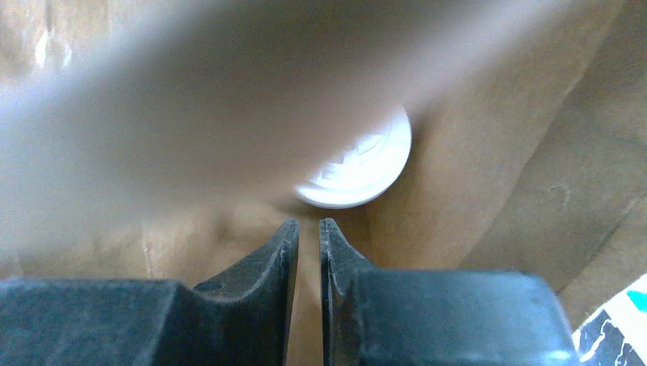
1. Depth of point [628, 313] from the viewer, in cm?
39
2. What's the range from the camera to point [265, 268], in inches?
3
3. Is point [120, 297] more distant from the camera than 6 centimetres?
no
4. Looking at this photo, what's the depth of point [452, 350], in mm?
29
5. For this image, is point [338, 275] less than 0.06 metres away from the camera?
no
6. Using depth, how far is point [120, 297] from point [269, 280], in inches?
2
